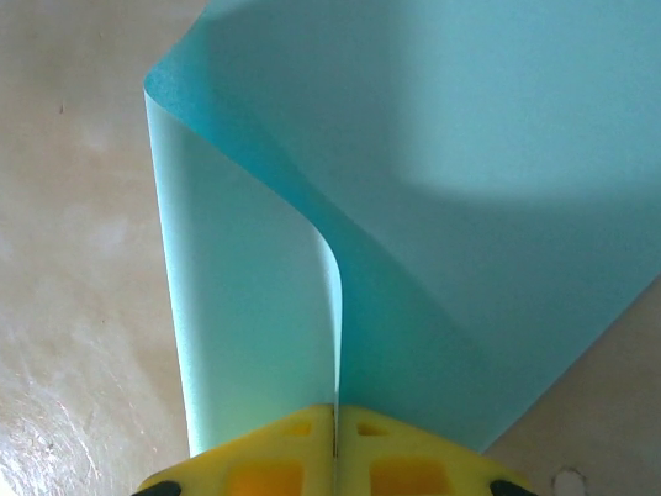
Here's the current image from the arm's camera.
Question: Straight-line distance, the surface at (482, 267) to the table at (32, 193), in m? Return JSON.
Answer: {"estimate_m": 0.115}

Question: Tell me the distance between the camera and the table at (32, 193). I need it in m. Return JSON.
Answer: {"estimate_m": 0.127}

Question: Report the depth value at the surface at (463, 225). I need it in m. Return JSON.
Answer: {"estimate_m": 0.084}

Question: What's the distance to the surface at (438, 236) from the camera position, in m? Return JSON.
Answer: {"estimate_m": 0.086}

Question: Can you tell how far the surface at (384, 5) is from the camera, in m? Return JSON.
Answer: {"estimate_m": 0.089}

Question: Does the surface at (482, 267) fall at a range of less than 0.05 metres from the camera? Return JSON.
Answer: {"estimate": false}

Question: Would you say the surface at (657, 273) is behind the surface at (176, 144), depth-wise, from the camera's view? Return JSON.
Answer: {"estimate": false}

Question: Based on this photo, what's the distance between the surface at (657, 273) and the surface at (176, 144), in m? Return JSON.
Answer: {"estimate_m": 0.094}

